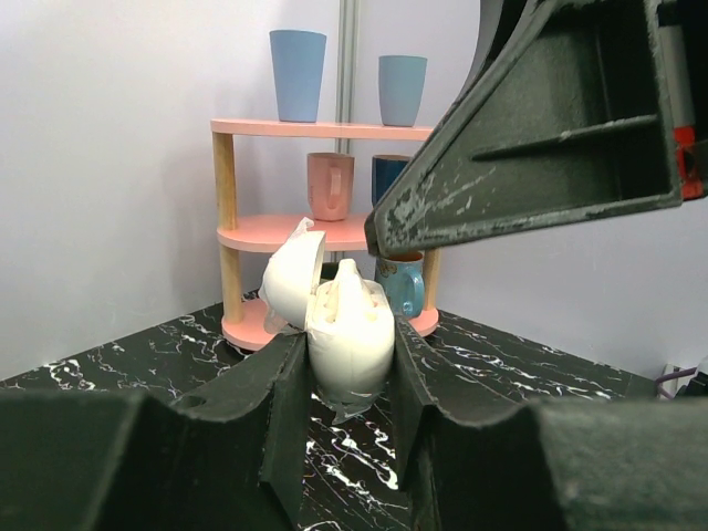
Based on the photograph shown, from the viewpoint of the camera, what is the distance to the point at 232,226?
68.8cm

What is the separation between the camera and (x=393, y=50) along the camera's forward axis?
0.89 metres

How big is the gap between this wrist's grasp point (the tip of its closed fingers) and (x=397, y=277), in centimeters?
59.2

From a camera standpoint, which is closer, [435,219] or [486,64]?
[435,219]

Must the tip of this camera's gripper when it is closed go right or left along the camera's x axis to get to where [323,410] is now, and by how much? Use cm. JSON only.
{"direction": "left", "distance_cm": 4.1}

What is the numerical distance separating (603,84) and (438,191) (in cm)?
5.9

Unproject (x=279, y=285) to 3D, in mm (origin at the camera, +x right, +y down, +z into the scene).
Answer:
(-20, 4, 115)

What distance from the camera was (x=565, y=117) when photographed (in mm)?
124

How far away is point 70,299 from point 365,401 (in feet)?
2.28

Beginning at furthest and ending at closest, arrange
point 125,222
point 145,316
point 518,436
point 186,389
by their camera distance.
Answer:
point 145,316 > point 125,222 > point 186,389 > point 518,436

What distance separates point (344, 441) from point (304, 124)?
45.1cm

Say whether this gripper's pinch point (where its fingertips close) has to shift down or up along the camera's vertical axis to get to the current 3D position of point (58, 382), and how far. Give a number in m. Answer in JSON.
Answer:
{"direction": "down", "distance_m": 0.142}

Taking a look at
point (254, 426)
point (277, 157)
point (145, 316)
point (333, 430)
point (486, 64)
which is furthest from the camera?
point (277, 157)

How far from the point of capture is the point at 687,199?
0.390ft

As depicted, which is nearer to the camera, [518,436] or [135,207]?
[518,436]

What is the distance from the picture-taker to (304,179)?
0.99 m

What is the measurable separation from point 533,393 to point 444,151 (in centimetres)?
62.0

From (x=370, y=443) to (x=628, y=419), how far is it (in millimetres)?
539

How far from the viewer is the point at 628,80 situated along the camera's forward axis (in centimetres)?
11.7

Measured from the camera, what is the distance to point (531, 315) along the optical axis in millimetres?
850

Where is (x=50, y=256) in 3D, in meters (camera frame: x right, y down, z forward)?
(-0.441, -0.020, 0.617)

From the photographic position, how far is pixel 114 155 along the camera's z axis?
64.8 cm

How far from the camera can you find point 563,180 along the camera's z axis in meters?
0.12

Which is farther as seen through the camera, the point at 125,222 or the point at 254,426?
the point at 125,222

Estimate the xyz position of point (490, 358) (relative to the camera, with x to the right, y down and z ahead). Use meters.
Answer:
(0.230, 0.152, 0.732)

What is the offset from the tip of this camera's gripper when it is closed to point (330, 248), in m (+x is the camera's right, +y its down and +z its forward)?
(-0.037, -0.052, 0.512)

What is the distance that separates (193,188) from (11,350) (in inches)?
14.35
